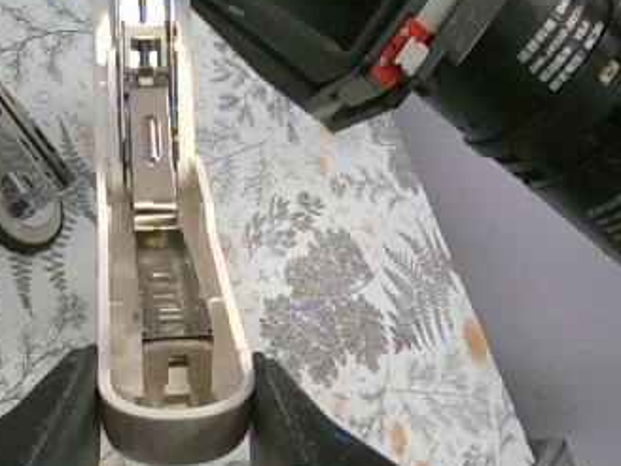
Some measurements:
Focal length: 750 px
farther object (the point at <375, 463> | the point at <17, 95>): the point at <17, 95>
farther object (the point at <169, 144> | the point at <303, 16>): the point at <303, 16>
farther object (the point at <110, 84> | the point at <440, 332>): the point at <440, 332>
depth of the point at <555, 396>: 72.9 centimeters
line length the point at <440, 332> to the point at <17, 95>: 39.8 centimeters
